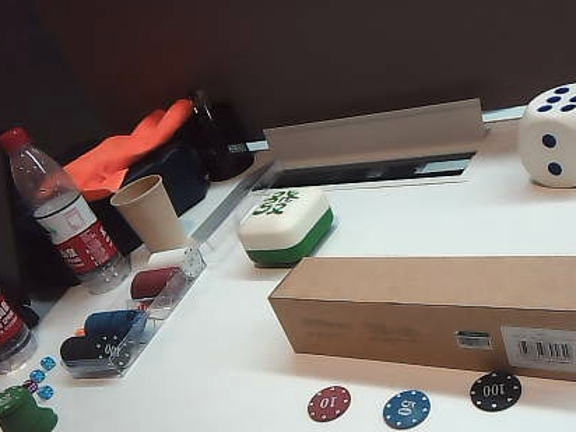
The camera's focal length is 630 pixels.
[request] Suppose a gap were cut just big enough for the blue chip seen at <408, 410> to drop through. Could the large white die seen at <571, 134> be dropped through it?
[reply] no
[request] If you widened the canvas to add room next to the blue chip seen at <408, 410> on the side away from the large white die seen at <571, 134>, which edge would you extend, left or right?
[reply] left
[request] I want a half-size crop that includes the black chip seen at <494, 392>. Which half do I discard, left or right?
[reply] left
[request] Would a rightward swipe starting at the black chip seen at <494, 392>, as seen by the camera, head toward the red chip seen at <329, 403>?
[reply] no
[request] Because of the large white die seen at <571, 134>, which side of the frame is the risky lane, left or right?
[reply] right
